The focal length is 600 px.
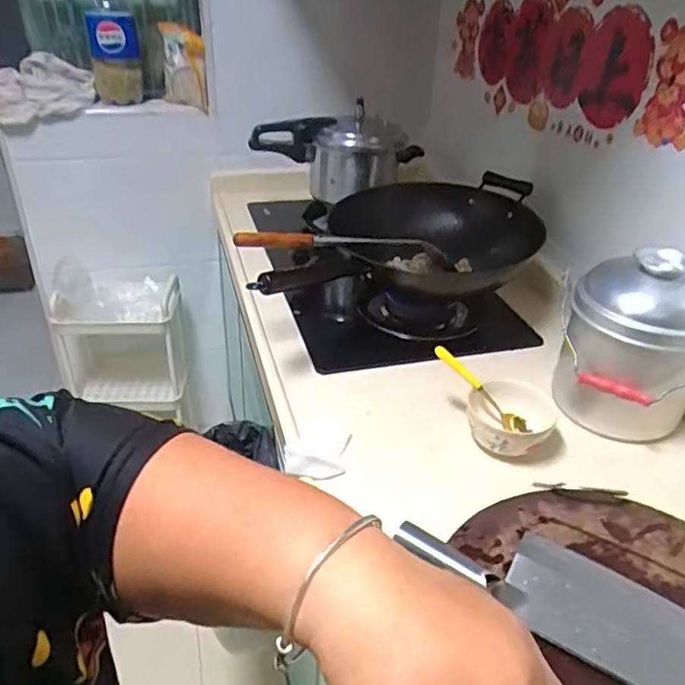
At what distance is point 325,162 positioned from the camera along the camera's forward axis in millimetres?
1491

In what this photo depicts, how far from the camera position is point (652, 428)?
0.835m

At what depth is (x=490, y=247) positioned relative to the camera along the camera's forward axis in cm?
111.1

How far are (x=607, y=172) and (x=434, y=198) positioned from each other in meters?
0.354

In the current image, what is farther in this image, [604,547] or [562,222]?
[562,222]

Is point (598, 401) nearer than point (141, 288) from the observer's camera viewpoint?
Yes

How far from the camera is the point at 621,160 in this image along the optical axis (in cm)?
103.5

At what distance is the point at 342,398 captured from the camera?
0.912 metres

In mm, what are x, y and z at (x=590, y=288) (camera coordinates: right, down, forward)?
(346, -75, 834)

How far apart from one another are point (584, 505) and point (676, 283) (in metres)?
0.344

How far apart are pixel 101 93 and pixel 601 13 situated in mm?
1398

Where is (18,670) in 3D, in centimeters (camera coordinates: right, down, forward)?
(-12.0, 12.2, 22.2)

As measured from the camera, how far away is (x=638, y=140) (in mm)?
999

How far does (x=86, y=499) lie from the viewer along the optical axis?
0.280 meters

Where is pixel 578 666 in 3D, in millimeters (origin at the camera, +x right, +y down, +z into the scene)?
(203, 279, 515)

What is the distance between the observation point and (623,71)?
104.1 cm

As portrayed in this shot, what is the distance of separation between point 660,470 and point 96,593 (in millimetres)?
768

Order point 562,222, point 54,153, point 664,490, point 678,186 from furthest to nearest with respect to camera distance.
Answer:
point 54,153
point 562,222
point 678,186
point 664,490

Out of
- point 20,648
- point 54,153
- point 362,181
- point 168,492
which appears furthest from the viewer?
point 54,153

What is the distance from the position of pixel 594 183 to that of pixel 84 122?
4.506 ft

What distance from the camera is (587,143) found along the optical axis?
3.760ft

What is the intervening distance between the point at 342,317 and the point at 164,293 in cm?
52.1

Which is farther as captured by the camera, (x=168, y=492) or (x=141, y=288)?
(x=141, y=288)
